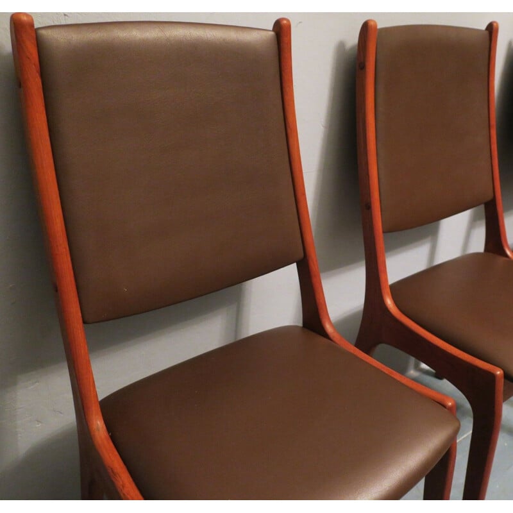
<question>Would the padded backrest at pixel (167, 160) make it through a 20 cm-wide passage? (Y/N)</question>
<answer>N.</answer>
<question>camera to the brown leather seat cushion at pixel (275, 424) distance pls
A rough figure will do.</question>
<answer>Around 101 cm.</answer>
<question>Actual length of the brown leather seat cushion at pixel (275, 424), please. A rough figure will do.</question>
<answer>Around 47 cm.</answer>
